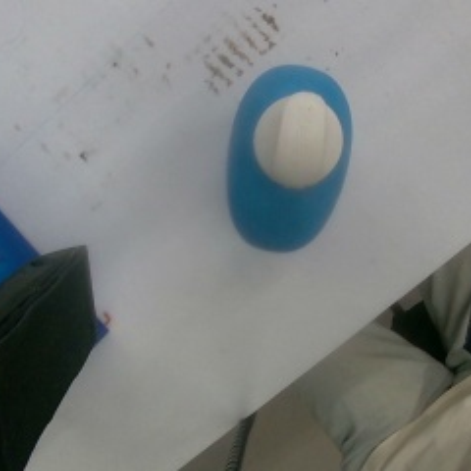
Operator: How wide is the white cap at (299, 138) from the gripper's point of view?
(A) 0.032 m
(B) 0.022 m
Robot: (A) 0.032 m
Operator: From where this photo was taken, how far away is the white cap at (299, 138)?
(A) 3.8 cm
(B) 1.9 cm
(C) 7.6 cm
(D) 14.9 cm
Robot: (D) 14.9 cm
